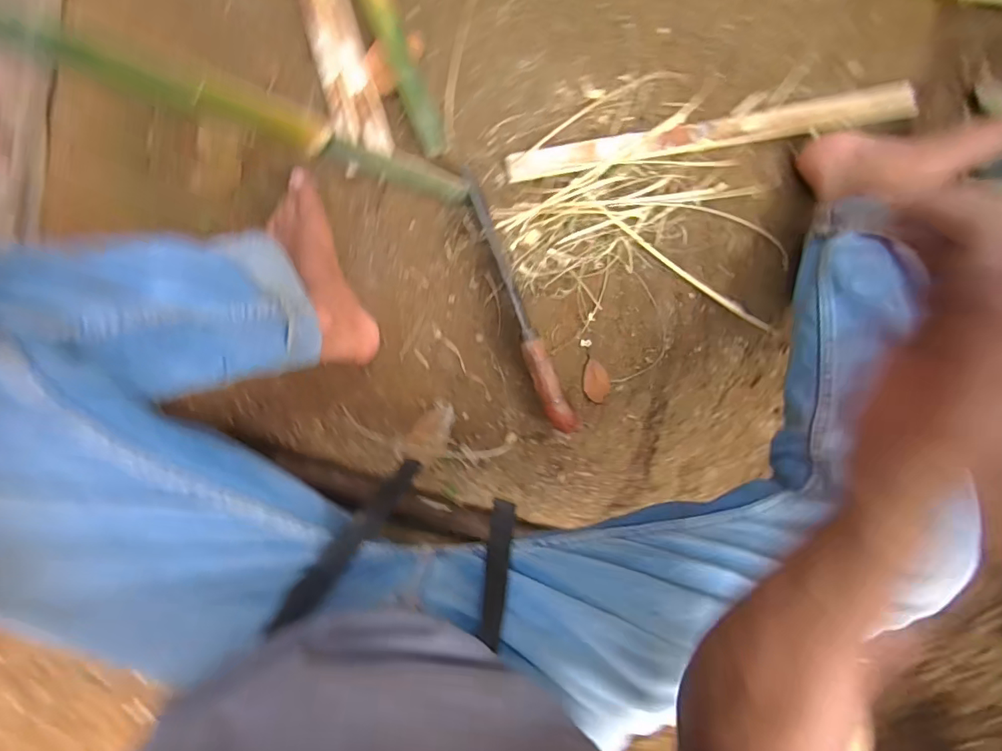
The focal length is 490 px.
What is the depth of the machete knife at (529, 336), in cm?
60.2
